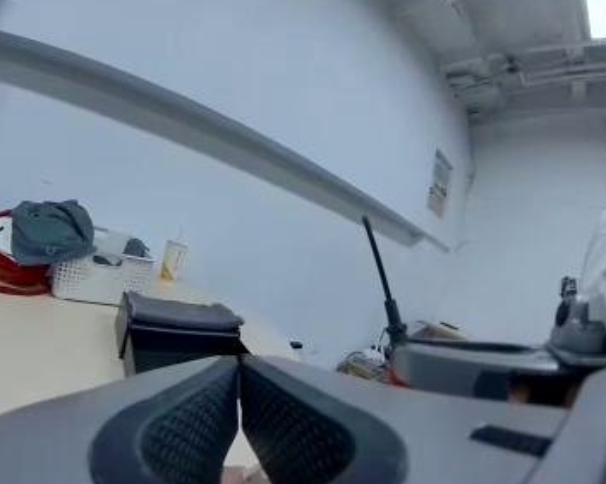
Give the depth of pixel (220,129) relative to the camera.
a) 72cm
b) 112cm

b

What's the depth of pixel (380,40) in this frame?
a) 159cm
b) 109cm

a

How far does pixel (196,225) lie from the point of view of this shot?
a) 218cm
b) 59cm
c) 113cm

c

Pixel (105,320) vs pixel (170,397), which is nearer the lens?
a) pixel (170,397)
b) pixel (105,320)

a

What distance is there between pixel (186,26) and pixel (105,320)?
a) 114cm
b) 56cm
c) 28cm
d) 233cm

a

What is the depth value of pixel (366,33)?
a) 149cm
b) 105cm

a

